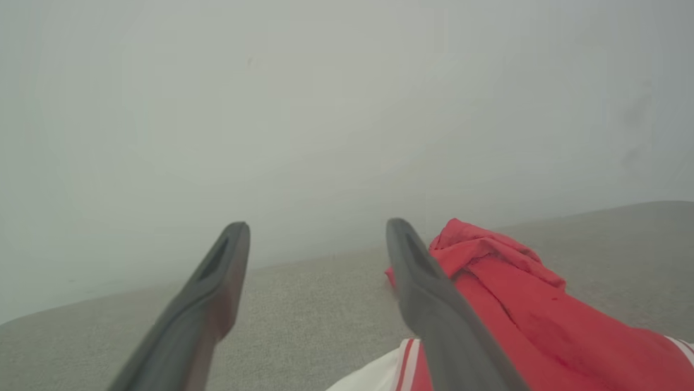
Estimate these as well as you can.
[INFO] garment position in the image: (554, 358)
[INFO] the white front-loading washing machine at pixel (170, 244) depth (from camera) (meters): not in this picture
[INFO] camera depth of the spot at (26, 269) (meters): 0.56
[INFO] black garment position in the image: black garment not visible
